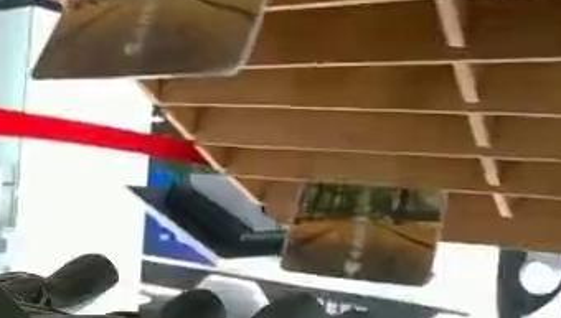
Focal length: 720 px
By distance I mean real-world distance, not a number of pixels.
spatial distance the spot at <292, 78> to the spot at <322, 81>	0.4 inches
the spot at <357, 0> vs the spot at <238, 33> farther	the spot at <357, 0>
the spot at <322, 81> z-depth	8.4 inches
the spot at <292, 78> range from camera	8.5 inches
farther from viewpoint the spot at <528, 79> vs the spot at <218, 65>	the spot at <528, 79>
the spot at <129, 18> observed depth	5.7 inches
